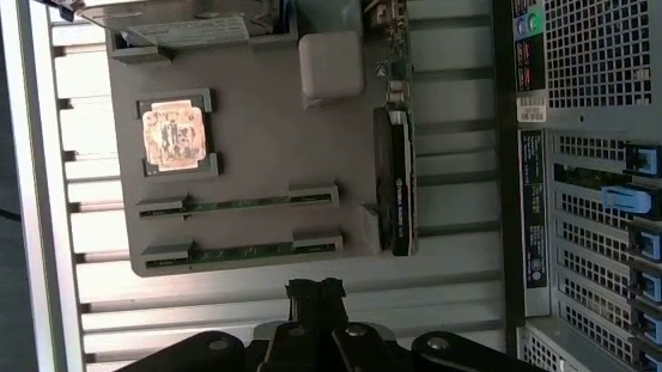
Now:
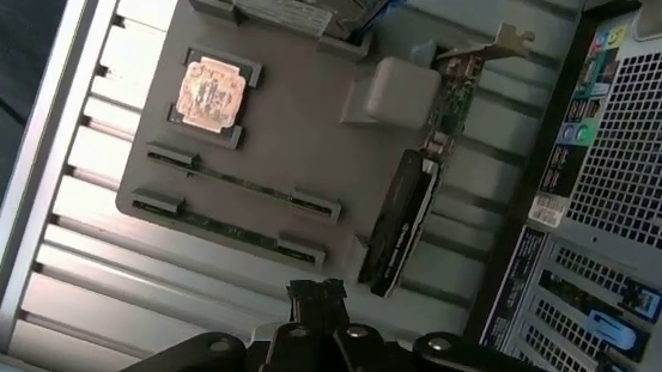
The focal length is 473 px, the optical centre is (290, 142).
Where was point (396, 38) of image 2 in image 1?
[321, 9]
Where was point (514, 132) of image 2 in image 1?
[473, 47]
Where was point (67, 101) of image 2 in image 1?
[50, 196]
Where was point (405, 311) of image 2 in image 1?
[442, 257]
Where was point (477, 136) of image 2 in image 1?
[441, 66]
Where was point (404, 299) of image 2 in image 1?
[436, 246]
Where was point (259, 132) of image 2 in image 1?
[233, 150]
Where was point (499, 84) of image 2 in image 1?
[439, 8]
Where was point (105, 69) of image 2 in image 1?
[72, 153]
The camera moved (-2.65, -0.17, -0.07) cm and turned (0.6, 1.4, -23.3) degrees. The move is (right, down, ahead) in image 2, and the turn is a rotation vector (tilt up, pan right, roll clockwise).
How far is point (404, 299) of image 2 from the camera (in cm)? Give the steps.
Same point in image 1: (436, 246)
Lens distortion: small
Corrected for the turn = (436, 246) rotated by (-0.6, -1.4, 23.3) degrees = (370, 297)
Parallax in x = 370 - 404 = -34 px
Pixels from centre = 370 - 290 = 80 px
Depth = (focal length × move right - pixels from centre × move ahead) / parallax = (473 × (-2.65) - 80 × (-0.07)) / (-34) = (-1253.45 - (-5.6)) / (-34) = -1247.85 / (-34) = 36.7 cm
